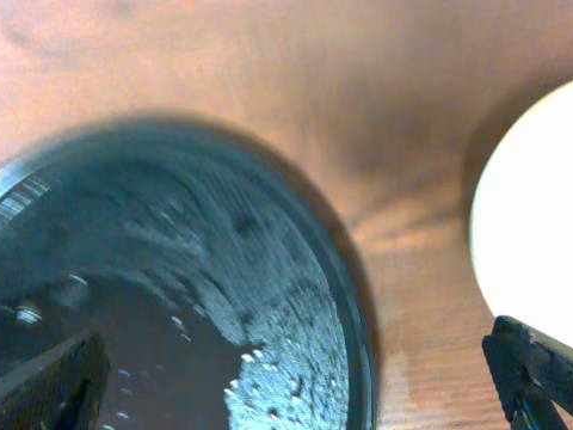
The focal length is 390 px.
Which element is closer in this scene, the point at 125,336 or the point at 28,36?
the point at 125,336

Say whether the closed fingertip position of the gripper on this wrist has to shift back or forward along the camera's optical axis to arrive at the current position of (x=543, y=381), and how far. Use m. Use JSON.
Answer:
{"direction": "back", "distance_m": 0.019}

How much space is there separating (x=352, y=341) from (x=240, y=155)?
0.155 meters

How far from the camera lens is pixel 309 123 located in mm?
297

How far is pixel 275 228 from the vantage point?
281mm

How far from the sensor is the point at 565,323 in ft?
0.766

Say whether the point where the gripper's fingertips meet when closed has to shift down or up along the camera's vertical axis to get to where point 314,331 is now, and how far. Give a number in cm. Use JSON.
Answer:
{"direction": "down", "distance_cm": 4.4}

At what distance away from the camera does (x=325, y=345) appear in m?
0.259

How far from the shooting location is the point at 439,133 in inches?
10.91

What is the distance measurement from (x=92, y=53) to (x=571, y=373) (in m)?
0.404

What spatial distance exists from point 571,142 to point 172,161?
0.917 ft

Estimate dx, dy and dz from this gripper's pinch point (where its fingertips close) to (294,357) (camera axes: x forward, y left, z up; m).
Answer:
(0.166, -0.005, -0.062)

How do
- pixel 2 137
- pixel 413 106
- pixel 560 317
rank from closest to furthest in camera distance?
pixel 560 317 < pixel 413 106 < pixel 2 137

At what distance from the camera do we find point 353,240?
0.272 metres

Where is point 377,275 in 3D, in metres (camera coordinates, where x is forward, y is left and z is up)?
(0.265, -0.062, -0.041)

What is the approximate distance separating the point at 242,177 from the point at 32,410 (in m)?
0.231

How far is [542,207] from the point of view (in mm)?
249

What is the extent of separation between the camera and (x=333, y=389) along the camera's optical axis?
0.252 metres

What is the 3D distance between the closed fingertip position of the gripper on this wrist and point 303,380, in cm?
17.9

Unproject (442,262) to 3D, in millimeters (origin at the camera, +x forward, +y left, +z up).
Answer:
(259, -104, -32)

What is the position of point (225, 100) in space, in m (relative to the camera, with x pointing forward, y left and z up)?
(0.315, 0.050, 0.093)

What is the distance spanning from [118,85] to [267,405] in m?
0.287

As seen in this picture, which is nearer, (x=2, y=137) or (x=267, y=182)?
(x=267, y=182)

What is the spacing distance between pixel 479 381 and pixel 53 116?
0.395 meters

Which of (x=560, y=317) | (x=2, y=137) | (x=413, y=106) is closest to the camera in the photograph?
(x=560, y=317)

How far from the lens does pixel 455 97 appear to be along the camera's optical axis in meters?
0.281
